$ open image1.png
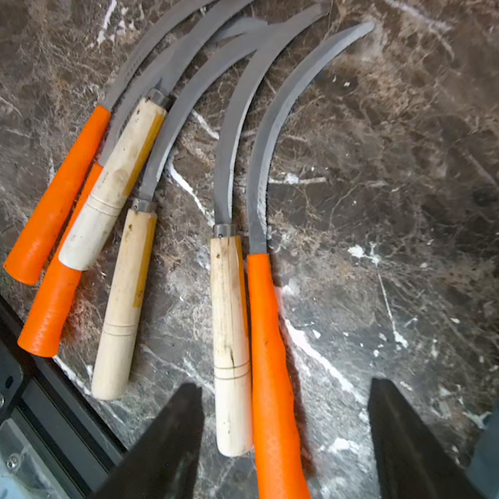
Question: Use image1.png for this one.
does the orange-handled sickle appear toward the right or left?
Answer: left

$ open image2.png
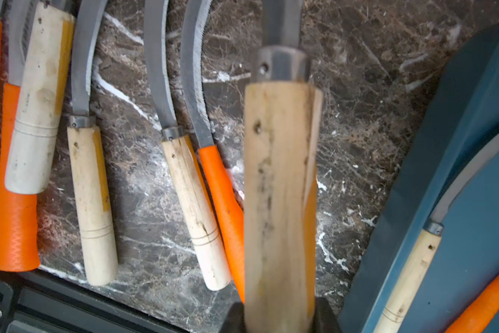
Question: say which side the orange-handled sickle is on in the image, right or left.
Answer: left

